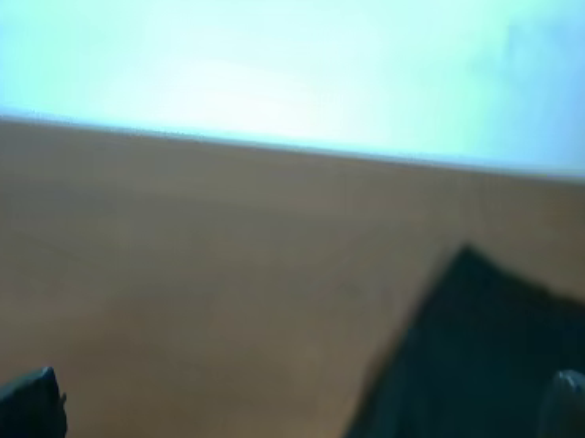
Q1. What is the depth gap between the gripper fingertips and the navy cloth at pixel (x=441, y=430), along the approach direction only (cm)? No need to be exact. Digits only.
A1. 19

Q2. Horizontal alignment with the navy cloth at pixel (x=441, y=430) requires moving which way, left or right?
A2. right

